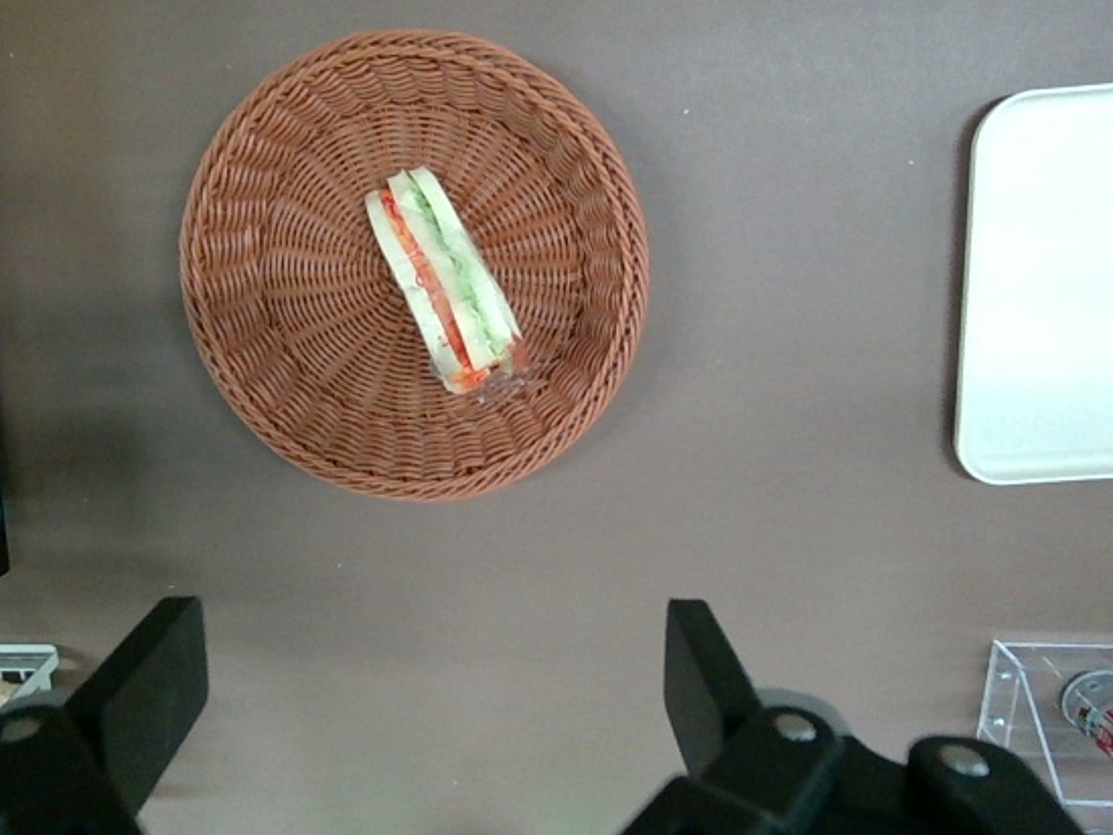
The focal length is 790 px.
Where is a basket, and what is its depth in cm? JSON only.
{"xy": [282, 347], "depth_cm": 54.8}
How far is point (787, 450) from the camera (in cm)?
56.0
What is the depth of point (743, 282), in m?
0.532
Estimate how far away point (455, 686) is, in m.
0.618
